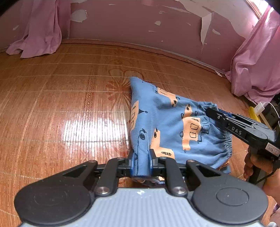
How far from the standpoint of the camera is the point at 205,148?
20.2 centimetres

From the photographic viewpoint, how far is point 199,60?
638 millimetres

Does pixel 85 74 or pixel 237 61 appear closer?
pixel 85 74

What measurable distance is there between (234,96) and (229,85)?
0.10 metres

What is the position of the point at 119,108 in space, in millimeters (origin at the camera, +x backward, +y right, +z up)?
(-245, -41, 22)

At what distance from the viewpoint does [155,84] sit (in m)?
0.34

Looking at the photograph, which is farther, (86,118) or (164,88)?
(164,88)

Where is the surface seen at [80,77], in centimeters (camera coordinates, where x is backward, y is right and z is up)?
(-27.0, -14.4, 10.1)

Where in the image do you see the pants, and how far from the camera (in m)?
(166, 125), 0.212 m

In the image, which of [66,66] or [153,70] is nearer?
[66,66]

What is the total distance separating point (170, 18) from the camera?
43.9cm

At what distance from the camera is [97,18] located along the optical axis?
0.39 m

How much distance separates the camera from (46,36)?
0.990 ft

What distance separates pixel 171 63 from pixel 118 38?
0.26m

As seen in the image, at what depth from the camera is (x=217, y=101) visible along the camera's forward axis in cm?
41.2

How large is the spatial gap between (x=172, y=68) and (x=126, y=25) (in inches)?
11.11

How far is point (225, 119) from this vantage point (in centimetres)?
19.3

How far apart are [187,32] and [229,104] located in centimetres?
39.6

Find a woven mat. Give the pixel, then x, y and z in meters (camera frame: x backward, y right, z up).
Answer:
(70, 105), at (-0.214, -0.132, 0.029)
